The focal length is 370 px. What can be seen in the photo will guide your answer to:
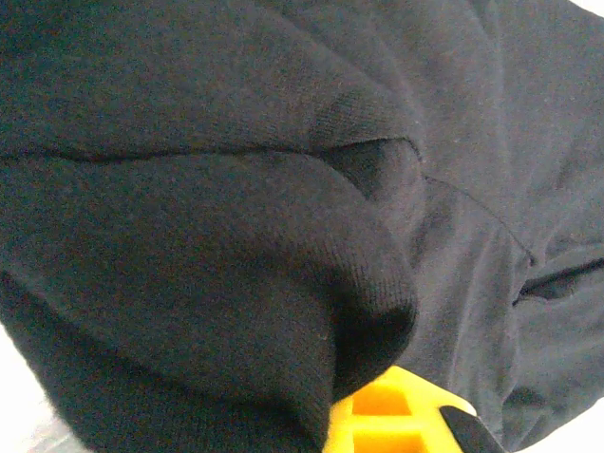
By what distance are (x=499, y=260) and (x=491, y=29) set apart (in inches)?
3.85

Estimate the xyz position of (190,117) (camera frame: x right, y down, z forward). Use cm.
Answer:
(-2.2, -2.2, 7.4)

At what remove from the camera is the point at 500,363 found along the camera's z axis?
0.194 meters

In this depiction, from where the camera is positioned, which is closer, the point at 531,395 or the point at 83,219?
the point at 83,219

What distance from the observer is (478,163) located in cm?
14.4

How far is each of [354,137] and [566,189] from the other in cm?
15.9

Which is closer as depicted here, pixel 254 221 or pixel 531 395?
pixel 254 221

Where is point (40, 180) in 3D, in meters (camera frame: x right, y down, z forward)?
(-0.045, -0.008, 0.063)

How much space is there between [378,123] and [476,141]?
0.066 meters

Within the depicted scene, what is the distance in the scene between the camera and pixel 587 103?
0.185m

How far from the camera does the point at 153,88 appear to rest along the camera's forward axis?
73mm

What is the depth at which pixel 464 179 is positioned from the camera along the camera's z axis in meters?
0.142

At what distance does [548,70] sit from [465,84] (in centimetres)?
6.9

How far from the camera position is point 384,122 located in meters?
0.096

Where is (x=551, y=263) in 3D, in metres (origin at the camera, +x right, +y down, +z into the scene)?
(0.145, 0.022, 0.213)

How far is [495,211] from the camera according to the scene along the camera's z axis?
0.515 ft

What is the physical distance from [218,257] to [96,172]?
27 mm

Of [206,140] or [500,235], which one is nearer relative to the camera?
[206,140]

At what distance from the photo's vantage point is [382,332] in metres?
0.065

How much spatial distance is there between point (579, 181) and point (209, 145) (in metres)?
0.206

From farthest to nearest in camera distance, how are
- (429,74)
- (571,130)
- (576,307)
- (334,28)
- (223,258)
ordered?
(576,307) > (571,130) > (429,74) > (334,28) > (223,258)

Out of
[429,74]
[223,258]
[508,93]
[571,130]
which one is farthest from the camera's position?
[571,130]

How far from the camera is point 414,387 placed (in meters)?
0.068
